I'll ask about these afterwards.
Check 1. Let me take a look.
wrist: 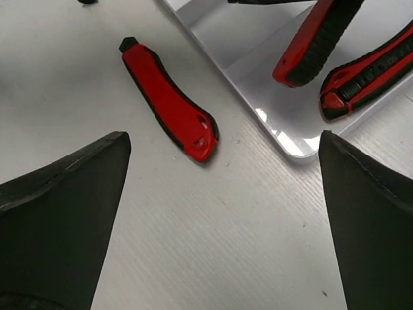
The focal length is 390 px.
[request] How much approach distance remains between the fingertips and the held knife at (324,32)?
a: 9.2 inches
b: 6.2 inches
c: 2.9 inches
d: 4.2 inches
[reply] d: 4.2 inches
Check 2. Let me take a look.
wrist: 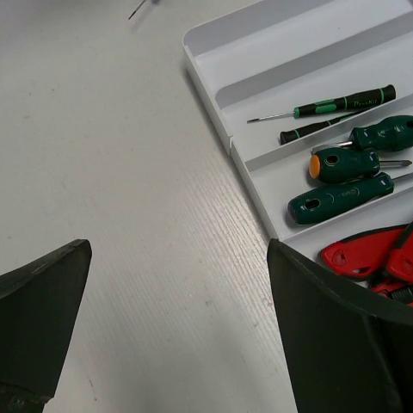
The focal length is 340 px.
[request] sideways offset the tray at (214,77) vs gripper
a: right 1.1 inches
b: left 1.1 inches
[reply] a: right 1.1 inches
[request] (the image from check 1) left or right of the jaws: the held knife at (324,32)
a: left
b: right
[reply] b: right
